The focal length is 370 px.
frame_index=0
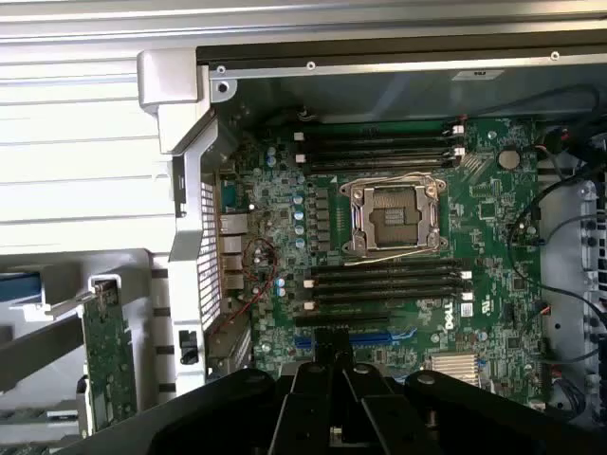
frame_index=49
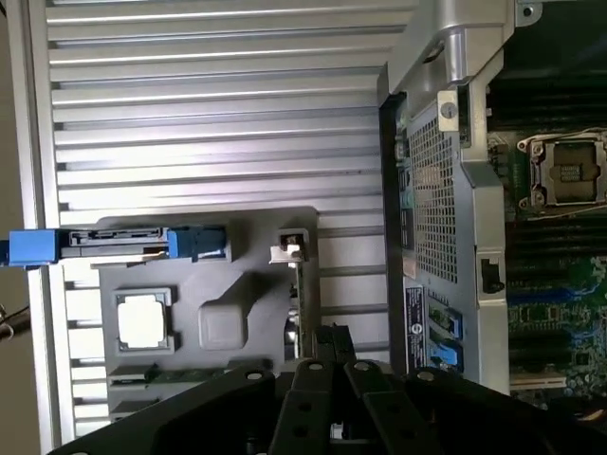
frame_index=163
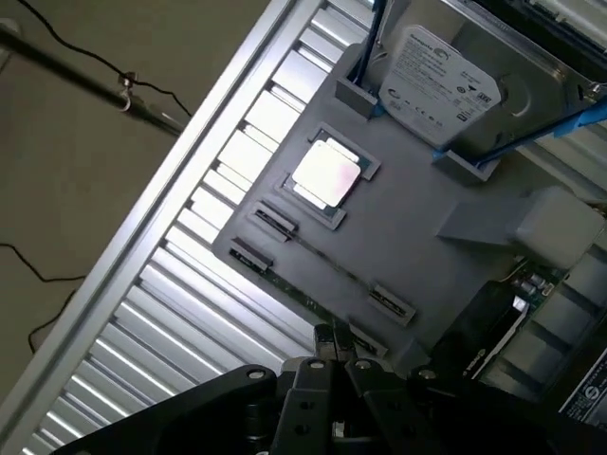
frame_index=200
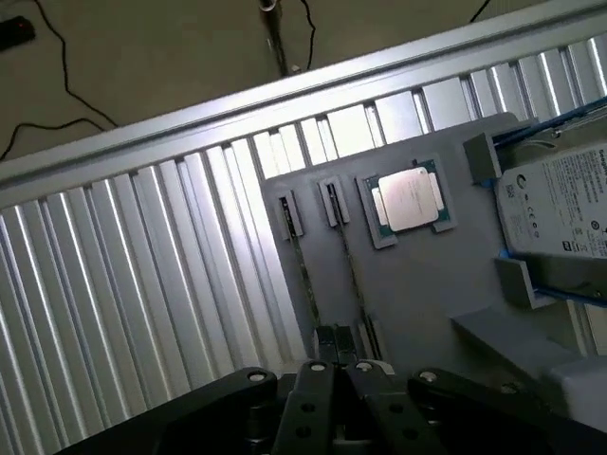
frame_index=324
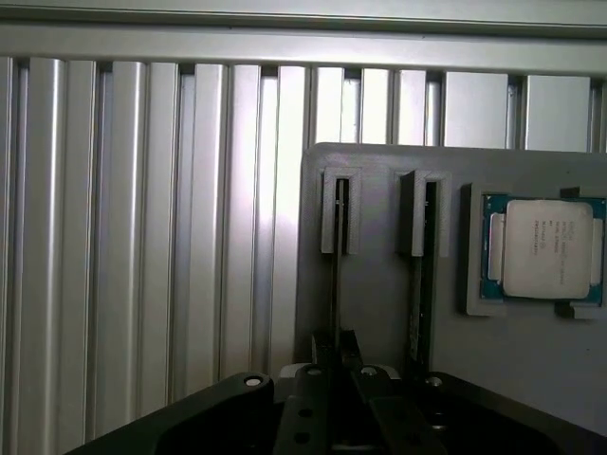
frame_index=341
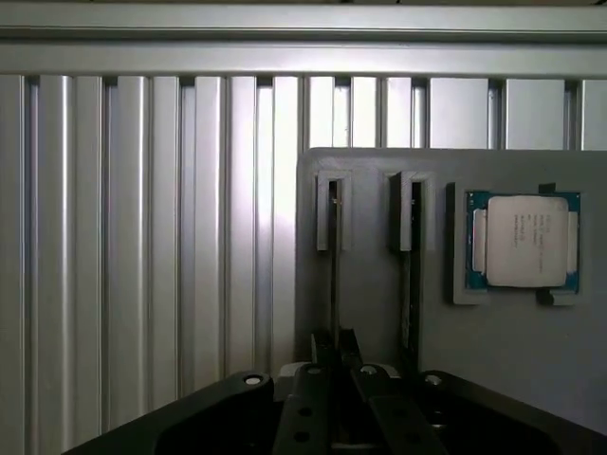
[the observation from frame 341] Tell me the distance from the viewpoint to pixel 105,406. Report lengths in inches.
7.5 in
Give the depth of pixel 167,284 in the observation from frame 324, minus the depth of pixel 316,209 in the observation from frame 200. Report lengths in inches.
-4.4 in
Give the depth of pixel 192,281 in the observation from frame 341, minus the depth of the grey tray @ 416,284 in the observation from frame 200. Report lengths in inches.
-3.8 in
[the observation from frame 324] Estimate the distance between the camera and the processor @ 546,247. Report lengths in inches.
6.2 in
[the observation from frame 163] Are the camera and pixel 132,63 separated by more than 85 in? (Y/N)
N
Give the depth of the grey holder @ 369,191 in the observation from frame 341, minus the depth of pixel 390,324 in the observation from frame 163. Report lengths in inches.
-4.4 in
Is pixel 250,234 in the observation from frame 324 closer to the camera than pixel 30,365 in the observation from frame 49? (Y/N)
Y
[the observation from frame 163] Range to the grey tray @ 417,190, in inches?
11.6 in
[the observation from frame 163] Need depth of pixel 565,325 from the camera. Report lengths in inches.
11.8 in
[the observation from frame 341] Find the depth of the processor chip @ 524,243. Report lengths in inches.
6.7 in
